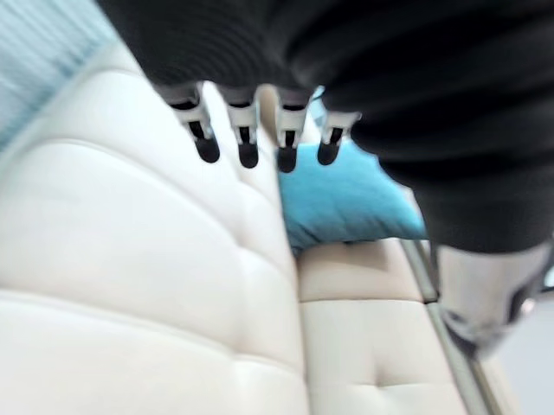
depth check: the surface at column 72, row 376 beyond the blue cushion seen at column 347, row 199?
no

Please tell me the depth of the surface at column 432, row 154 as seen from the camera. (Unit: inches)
2.8 in

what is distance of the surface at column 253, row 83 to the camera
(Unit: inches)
3.2 in

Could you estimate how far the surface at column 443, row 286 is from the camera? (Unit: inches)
5.8 in

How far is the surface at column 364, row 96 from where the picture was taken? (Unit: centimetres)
6.4 cm

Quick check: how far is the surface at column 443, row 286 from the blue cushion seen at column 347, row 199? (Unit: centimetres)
55.5 cm

